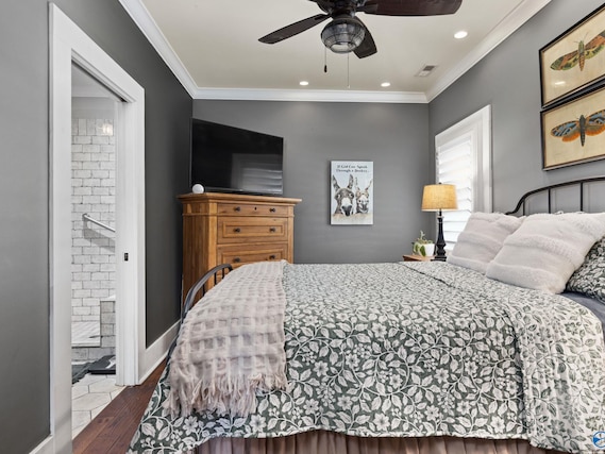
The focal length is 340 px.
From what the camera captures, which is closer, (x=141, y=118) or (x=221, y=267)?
(x=221, y=267)

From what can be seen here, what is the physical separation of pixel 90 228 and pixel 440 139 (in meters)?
4.12

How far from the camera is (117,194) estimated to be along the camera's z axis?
8.53 feet

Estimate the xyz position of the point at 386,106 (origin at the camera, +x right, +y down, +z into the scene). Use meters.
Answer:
(1.09, -1.55, 4.37)

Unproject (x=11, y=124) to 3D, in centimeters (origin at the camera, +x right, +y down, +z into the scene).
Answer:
(-120, -42, 147)

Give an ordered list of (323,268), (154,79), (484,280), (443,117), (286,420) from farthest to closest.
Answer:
1. (443,117)
2. (154,79)
3. (323,268)
4. (484,280)
5. (286,420)

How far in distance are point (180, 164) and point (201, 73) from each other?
1027 millimetres

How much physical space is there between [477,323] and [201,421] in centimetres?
104

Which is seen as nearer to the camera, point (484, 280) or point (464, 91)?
point (484, 280)

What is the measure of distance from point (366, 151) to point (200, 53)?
7.20ft

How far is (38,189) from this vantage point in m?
1.63

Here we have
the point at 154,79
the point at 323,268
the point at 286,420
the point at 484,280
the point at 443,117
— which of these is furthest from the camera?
the point at 443,117

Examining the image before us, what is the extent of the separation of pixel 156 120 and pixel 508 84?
304 cm

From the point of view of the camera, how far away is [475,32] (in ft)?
9.49

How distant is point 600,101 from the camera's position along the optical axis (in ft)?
6.33

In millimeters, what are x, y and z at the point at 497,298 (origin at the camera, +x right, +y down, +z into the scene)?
(814, 298, 1398)

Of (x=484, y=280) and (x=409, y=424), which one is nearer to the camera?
(x=409, y=424)

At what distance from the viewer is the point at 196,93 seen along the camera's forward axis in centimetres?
424

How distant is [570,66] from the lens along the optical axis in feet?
7.01

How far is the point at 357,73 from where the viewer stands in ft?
12.3

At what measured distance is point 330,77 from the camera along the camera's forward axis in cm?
384

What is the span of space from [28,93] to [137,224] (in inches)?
49.2

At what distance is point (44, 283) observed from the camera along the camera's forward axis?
167 centimetres
